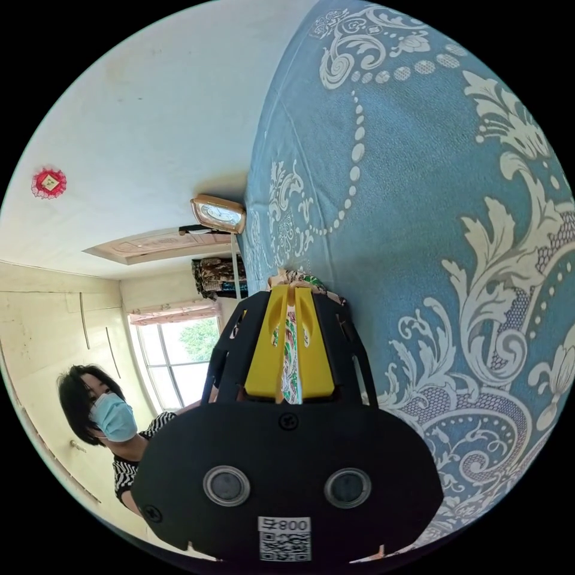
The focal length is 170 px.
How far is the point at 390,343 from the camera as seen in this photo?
0.451 ft

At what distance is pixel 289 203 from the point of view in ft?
1.11

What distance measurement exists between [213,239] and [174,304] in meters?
2.09

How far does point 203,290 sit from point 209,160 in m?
2.48

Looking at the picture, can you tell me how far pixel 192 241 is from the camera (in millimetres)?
2070

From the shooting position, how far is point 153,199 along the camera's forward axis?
0.78 meters

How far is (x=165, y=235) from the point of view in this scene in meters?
1.54

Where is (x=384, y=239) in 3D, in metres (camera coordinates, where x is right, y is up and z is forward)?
(0.085, 0.047, 0.131)

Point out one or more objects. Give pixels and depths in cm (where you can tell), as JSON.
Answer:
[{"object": "bedspread", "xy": [430, 179]}, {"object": "shirt", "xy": [290, 359]}, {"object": "clock", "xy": [218, 214], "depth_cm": 111.4}, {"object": "window", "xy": [180, 354]}, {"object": "person", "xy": [114, 426]}]

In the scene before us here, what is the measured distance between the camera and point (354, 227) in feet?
0.55

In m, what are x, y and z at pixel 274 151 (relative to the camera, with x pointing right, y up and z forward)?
(-0.041, 0.389, 0.367)

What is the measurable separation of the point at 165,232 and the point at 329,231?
76.72 inches

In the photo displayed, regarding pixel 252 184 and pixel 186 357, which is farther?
pixel 186 357

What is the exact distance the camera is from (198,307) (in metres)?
3.38

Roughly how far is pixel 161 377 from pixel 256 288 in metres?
4.64

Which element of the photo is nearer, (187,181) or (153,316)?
(187,181)

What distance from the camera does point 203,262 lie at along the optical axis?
264.9 cm

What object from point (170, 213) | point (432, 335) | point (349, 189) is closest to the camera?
point (432, 335)
